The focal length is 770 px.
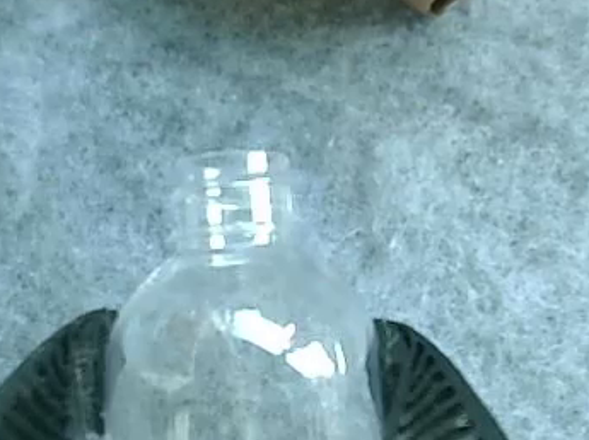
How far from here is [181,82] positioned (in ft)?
0.494

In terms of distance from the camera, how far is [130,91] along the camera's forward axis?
149 mm

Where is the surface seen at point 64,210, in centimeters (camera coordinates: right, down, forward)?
(-4.4, -0.2, 14.7)

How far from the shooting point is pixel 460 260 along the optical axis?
15.6 centimetres

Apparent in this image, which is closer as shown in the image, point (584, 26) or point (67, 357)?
point (67, 357)

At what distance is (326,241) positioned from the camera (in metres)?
0.153

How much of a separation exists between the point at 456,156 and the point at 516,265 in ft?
0.082

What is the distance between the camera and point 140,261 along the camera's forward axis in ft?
0.487

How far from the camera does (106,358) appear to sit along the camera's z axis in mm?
118

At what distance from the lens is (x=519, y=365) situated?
157 millimetres

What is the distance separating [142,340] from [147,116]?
0.161 ft

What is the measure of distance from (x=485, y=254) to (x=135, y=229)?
0.070 m

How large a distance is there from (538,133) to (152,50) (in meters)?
0.080

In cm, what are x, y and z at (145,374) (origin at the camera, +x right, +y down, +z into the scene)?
(-2.3, 2.4, 11.9)

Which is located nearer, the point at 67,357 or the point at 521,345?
the point at 67,357

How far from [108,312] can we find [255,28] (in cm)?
6.4

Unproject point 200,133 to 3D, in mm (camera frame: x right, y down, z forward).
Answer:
(-19, -17, 151)

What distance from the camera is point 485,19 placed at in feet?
0.521

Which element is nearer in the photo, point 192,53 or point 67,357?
point 67,357

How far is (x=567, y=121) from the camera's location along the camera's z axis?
0.160 meters

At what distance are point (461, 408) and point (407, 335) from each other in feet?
0.069
